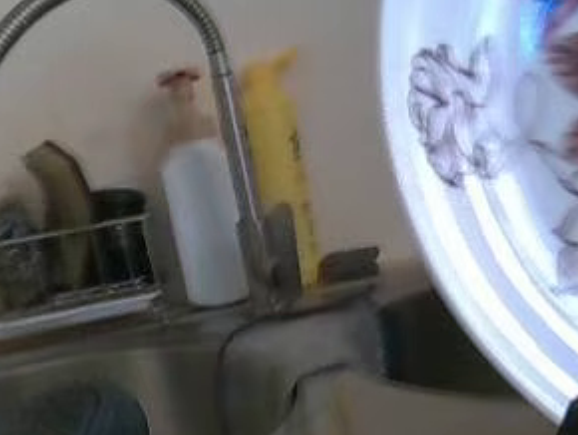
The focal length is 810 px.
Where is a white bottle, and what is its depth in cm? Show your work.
Pixel: (198, 186)
Endpoints: (175, 72), (221, 303)
Size in the image = √((221 − 175)² + (303 − 72)²) = 236 px
Real size ≈ 19.5 cm
Depth = focal length × real size / size in the image = 810 × 19.5 / 236 = 66.9 cm
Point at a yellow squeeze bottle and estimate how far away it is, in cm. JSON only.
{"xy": [268, 106], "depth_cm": 68.9}
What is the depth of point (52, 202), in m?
0.644
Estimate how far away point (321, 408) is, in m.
0.383
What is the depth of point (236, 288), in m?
0.682
